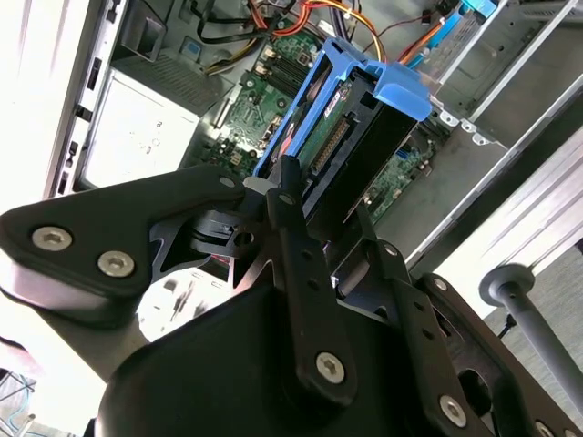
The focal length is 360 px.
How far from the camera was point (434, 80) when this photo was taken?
30.4cm

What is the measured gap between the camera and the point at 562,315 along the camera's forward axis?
1668 millimetres

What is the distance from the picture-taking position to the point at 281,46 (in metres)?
0.400

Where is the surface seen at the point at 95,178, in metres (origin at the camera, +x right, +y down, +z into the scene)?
(-0.186, -0.036, 0.341)

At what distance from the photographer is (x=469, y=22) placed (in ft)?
0.974

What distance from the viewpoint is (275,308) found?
0.262 ft

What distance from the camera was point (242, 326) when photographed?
72 millimetres

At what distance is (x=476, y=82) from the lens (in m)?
0.419

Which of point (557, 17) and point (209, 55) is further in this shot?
point (209, 55)

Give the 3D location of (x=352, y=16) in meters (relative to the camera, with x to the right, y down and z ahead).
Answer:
(0.058, -0.189, 0.338)

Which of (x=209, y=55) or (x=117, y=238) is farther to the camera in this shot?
(x=209, y=55)

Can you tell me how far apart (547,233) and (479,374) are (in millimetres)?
531

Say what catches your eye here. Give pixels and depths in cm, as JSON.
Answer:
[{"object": "disk", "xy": [360, 118], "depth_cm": 12.4}]

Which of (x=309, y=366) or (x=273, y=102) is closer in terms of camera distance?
(x=309, y=366)

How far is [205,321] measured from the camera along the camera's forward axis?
0.069 metres

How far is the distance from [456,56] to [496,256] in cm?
36.5

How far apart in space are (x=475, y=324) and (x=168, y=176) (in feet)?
0.318

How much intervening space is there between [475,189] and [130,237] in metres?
0.306
